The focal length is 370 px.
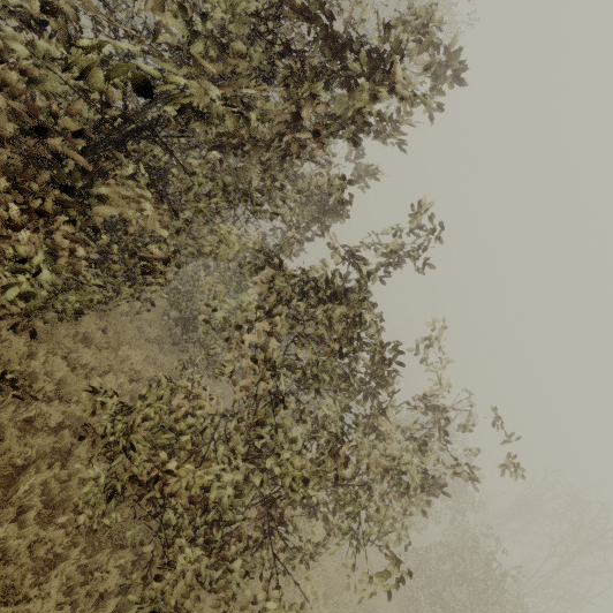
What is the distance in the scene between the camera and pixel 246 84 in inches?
123

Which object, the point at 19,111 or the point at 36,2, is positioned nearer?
the point at 36,2

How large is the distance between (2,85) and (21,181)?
699 mm

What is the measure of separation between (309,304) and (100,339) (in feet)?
18.8

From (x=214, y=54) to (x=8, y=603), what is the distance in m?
5.84

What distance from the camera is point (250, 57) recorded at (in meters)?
2.74

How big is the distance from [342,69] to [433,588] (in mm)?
18300

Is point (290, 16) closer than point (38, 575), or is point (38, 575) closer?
point (290, 16)

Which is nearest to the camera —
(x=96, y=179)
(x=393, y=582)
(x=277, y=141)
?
(x=277, y=141)

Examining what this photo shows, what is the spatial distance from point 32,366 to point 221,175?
4657mm

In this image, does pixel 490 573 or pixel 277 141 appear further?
pixel 490 573

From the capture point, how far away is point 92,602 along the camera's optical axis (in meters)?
4.70

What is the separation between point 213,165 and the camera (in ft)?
11.9

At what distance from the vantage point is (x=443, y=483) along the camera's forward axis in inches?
198

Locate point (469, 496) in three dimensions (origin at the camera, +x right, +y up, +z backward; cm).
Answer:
(837, -972, -1889)

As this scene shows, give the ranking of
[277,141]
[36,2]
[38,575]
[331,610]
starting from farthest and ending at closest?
[331,610] → [38,575] → [277,141] → [36,2]

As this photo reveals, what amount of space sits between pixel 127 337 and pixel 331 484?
18.8ft

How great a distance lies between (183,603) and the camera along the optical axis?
453cm

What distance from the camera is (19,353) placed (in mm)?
5587

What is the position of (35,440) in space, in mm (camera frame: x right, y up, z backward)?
(-3880, -1917, -5354)

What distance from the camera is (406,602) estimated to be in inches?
608

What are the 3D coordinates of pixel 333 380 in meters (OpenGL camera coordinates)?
(0.35, -0.95, -4.75)

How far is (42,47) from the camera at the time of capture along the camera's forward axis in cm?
304
